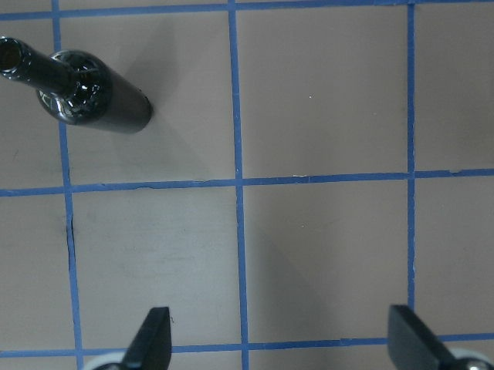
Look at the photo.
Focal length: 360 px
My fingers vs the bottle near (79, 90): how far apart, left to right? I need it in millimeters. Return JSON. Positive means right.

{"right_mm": -164}

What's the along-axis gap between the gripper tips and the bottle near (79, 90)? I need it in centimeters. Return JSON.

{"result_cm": 17.4}

